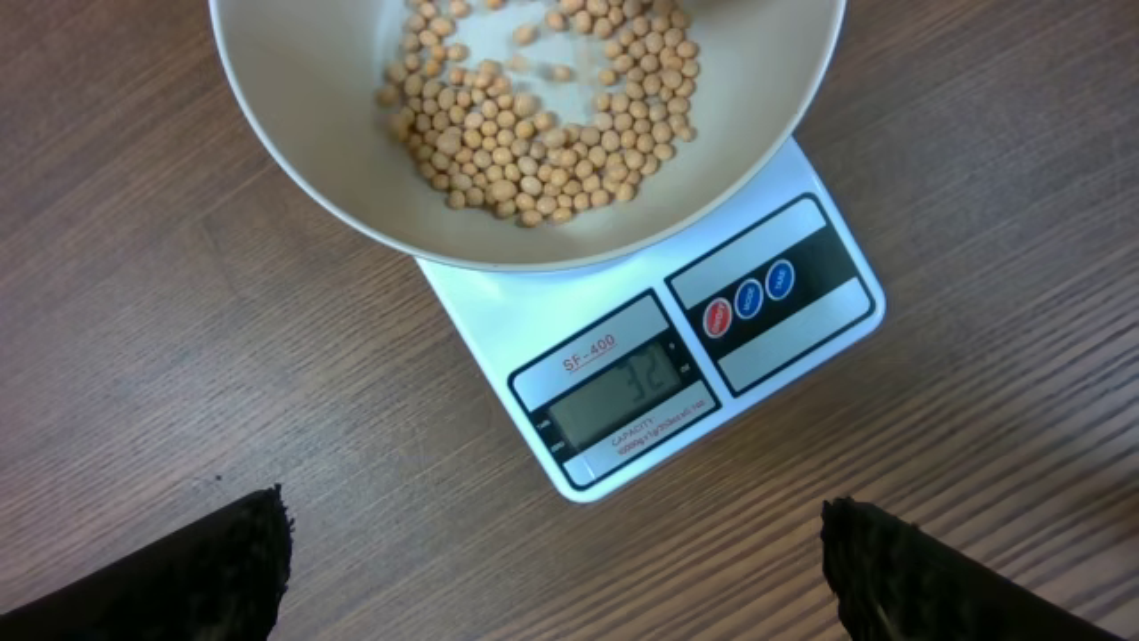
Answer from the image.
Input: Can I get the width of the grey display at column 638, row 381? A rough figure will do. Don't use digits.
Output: Twenty-one millimetres
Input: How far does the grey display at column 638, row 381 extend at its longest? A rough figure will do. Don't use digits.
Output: Fifty-one millimetres
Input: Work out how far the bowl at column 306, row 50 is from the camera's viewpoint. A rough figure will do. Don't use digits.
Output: One hundred seventy-nine millimetres
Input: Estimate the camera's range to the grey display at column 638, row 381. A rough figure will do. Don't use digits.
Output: Two hundred twenty-nine millimetres
